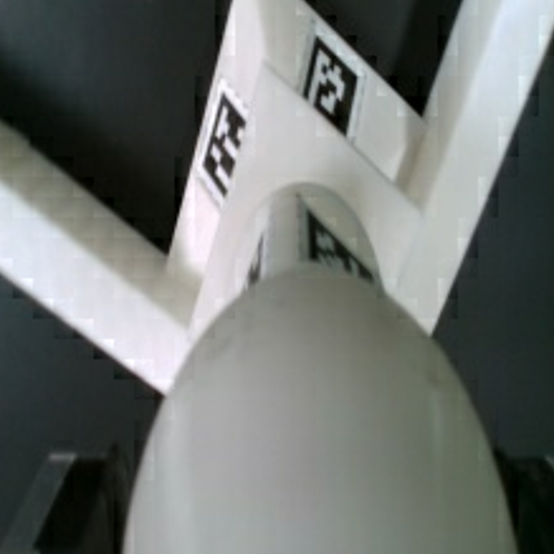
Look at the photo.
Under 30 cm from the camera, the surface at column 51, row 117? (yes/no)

Yes.

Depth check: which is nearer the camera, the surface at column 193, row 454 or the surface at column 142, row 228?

The surface at column 193, row 454.

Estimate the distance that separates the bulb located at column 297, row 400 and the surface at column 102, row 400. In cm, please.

About 18.2 cm.

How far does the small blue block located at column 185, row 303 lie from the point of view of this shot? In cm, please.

There isn't a small blue block in this view.

